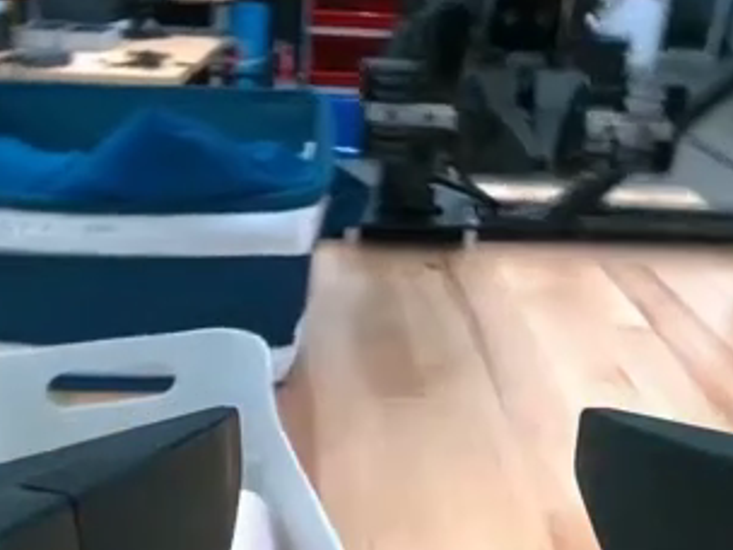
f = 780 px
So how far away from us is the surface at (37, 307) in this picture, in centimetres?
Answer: 44.6
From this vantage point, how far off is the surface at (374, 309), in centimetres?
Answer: 58.4
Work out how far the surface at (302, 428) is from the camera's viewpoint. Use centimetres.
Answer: 43.9
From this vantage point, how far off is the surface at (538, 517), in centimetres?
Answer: 37.7
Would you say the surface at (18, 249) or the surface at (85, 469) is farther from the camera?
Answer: surface at (18, 249)
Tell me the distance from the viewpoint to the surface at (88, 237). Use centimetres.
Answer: 41.9
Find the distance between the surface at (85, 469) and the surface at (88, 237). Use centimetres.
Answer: 37.7
